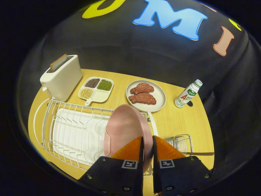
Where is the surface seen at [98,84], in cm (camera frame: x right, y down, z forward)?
(-16.8, -7.7, 43.4)

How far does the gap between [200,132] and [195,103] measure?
234mm

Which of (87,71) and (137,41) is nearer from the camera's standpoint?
(137,41)

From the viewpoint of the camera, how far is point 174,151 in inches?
2.94

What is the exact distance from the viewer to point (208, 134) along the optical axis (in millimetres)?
313

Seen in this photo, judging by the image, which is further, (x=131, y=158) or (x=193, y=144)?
(x=193, y=144)

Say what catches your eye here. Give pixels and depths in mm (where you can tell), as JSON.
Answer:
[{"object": "white wire dish rack", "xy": [72, 130]}, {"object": "pink plate", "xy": [126, 127], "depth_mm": 209}]

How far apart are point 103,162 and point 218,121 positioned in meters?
0.898

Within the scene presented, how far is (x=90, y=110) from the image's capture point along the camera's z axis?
0.349 m

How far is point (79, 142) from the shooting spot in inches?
9.71

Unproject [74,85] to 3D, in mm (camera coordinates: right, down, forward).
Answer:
(-303, -73, 399)

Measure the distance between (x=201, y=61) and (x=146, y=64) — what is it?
346 millimetres

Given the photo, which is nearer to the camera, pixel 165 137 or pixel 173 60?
pixel 165 137

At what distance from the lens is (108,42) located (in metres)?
0.391

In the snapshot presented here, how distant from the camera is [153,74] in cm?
53.5

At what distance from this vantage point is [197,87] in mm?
298

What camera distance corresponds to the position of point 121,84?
0.480 metres

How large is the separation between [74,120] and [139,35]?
0.531 meters
